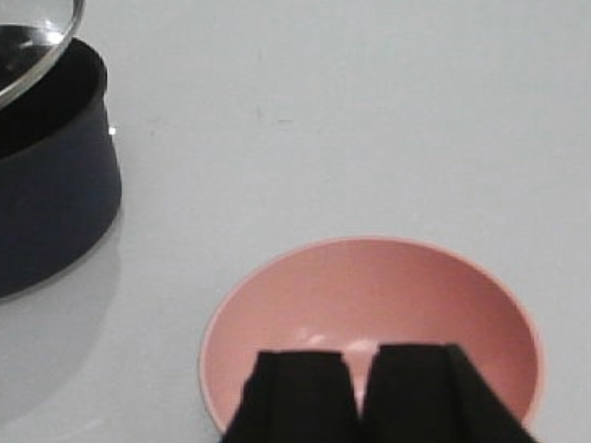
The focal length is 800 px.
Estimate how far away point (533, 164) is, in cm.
51.2
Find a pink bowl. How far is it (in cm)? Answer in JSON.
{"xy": [348, 296], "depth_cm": 37.2}
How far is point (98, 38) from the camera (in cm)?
67.1
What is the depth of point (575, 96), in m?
0.580
